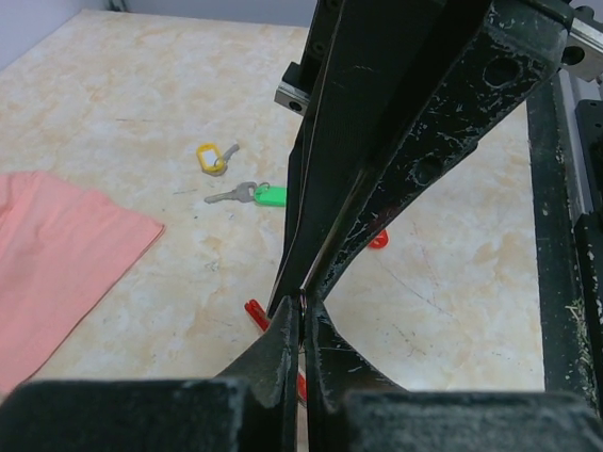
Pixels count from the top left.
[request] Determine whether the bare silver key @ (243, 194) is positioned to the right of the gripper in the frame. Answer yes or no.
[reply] No.
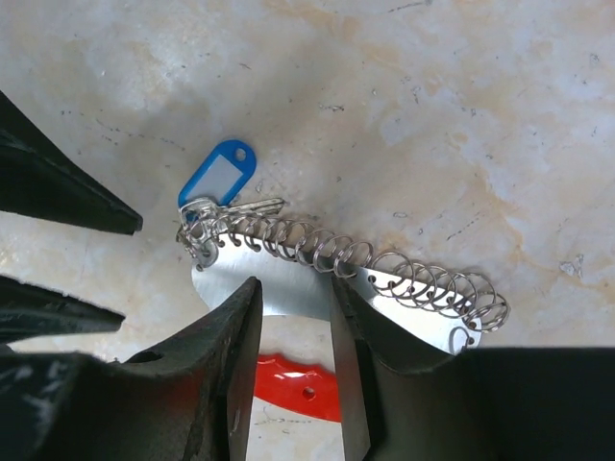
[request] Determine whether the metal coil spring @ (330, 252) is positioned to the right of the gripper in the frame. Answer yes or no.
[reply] Yes.
